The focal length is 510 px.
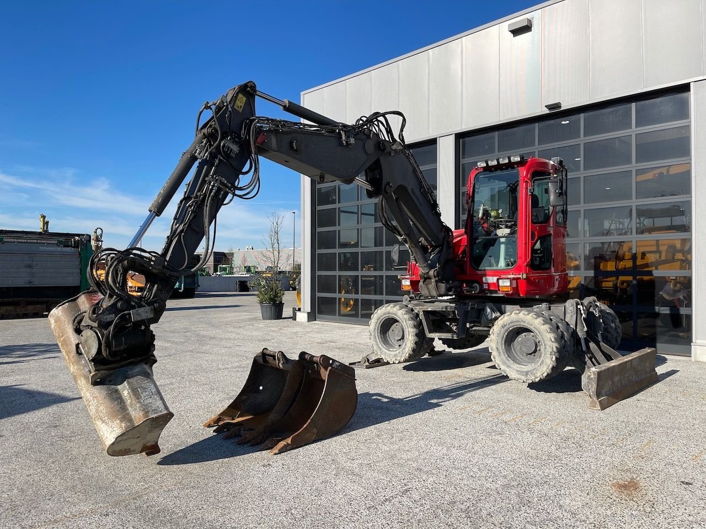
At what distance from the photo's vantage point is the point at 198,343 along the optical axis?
11.3 meters

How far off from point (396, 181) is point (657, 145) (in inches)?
212

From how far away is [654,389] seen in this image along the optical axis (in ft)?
22.3

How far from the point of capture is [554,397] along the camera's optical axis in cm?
636

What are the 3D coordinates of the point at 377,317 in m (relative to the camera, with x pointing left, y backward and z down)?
(-0.40, -8.27, 0.85)

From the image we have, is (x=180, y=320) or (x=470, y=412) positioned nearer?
(x=470, y=412)

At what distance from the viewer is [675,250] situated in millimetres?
9078

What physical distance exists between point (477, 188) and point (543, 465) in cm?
495

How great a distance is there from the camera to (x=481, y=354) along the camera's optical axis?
971cm

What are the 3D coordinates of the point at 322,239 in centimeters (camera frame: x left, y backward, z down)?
(91, -1520, -75)

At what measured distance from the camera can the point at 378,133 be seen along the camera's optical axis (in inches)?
284

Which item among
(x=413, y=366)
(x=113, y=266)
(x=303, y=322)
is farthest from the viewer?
(x=303, y=322)

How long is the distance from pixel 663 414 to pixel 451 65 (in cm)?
908

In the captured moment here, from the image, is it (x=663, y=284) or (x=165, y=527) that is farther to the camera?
(x=663, y=284)

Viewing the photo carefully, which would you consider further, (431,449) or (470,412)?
(470,412)

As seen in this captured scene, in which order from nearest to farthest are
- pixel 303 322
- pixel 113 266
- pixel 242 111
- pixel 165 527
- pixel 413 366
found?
1. pixel 165 527
2. pixel 113 266
3. pixel 242 111
4. pixel 413 366
5. pixel 303 322

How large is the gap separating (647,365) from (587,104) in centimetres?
547

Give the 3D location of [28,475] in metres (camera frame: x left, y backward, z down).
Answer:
(2.54, -4.00, 1.65)

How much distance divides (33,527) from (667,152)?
1044 centimetres

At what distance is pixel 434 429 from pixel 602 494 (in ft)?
5.75

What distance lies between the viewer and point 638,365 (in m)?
6.73

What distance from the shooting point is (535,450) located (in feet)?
14.8

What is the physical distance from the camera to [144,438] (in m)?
3.96
